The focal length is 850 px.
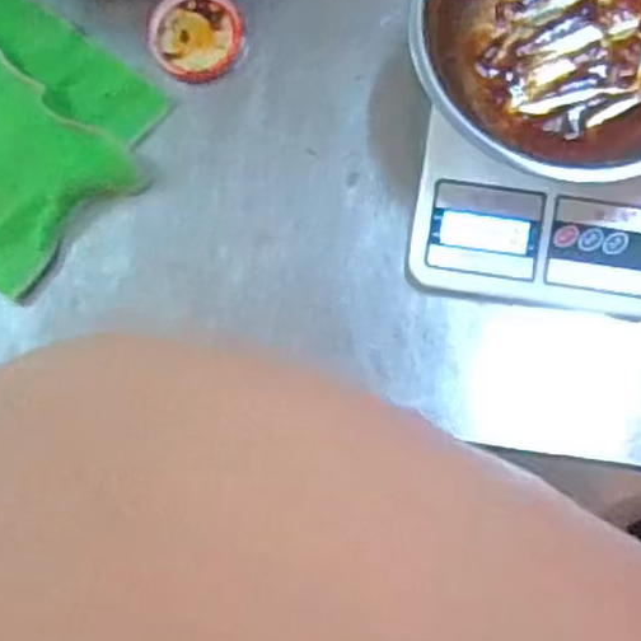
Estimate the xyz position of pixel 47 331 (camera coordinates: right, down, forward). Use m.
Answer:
(-0.172, 0.007, 0.549)

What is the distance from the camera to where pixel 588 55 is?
0.51m

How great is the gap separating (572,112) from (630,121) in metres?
0.03

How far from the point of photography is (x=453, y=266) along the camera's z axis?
522 millimetres

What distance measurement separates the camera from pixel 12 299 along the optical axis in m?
0.55

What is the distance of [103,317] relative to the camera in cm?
54.9

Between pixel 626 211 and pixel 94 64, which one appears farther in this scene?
pixel 94 64

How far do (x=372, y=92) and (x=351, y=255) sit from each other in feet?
0.36

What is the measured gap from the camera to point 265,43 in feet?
1.88

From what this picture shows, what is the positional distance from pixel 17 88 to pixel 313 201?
8.18 inches

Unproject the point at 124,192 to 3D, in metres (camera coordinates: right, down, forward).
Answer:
(-0.127, -0.083, 0.557)

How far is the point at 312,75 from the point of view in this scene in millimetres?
562

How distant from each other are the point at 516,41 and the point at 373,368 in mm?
220

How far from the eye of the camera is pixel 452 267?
52.3cm

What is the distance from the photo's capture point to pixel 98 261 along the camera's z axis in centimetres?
55.6

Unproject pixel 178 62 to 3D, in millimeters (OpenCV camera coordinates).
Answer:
(-94, -172, 574)

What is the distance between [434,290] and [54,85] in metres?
0.28

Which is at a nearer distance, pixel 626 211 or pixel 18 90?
pixel 626 211

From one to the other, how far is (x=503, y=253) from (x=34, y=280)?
0.30 m

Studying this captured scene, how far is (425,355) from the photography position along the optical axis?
52.9 centimetres
